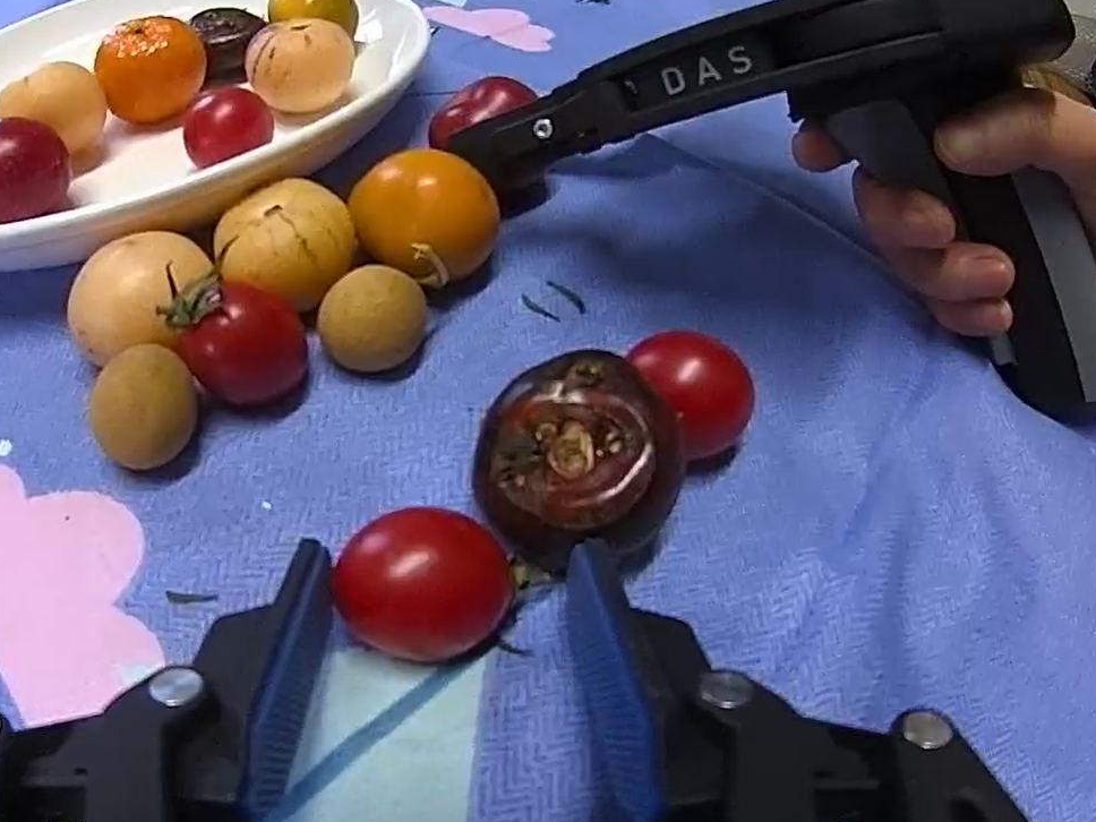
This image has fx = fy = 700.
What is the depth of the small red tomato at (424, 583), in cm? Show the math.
Real size: about 2.7 cm
Endpoints: (424, 507), (424, 661)
Apparent size = 661 - 507 = 154 px
Depth = focal length * real size / apparent size = 700 * 2.7 / 154 = 12.3 cm
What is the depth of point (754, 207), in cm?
23.1
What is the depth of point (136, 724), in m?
0.064
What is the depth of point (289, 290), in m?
0.172
